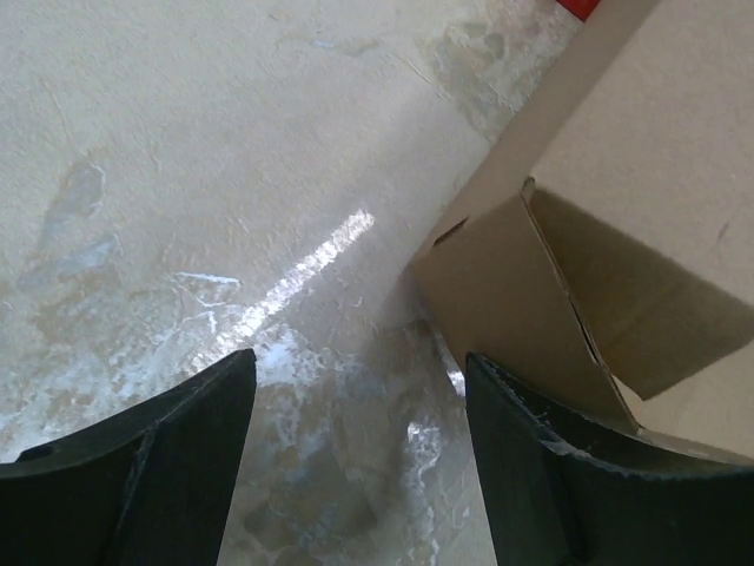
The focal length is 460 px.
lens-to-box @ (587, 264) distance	9.3 cm
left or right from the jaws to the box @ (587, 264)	right
